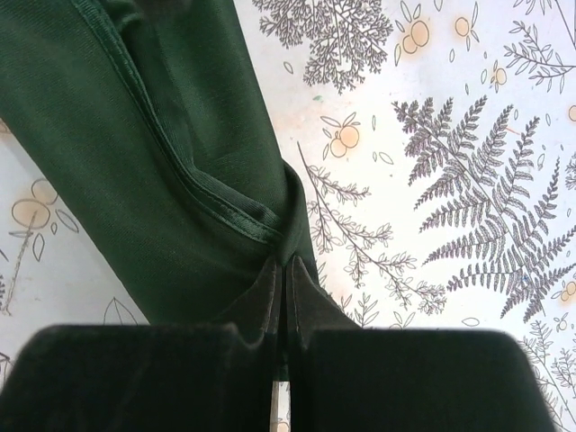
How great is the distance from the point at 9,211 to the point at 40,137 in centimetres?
3.4

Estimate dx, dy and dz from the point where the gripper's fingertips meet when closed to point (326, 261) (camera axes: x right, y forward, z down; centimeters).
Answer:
(2.0, 2.1, 0.1)

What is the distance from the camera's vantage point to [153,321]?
0.144 metres

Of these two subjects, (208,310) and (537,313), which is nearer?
(208,310)

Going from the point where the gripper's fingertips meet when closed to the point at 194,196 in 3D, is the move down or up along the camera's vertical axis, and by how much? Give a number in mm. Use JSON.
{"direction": "up", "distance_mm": 28}

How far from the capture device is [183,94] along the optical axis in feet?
0.438

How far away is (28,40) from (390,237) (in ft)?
0.542

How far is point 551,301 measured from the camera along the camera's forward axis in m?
0.215

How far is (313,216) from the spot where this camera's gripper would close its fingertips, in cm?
2.9

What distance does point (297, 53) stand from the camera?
5.96 inches

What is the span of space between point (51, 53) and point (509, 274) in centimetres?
24.1

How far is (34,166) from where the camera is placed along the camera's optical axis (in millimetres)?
132

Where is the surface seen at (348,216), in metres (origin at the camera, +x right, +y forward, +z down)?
(0.029, 0.170, -0.002)

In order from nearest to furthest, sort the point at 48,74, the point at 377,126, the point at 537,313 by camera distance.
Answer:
the point at 48,74, the point at 377,126, the point at 537,313

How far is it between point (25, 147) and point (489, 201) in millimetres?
215

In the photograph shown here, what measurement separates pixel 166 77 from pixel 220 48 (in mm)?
23

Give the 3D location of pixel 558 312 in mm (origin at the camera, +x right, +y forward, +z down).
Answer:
(169, 218, 58)

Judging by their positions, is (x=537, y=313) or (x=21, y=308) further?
(x=537, y=313)

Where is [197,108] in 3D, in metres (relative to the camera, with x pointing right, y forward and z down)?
(-0.035, 0.136, -0.043)

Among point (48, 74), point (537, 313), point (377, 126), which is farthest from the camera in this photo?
point (537, 313)

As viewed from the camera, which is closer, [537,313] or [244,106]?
[244,106]

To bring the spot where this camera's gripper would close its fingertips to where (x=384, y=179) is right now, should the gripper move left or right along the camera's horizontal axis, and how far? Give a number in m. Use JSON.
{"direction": "right", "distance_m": 0.048}

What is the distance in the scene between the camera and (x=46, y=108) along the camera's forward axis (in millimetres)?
120

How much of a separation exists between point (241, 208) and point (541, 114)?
0.569ft

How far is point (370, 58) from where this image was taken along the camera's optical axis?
16.0cm

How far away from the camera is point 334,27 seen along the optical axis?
154mm

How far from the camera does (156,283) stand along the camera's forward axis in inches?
5.42
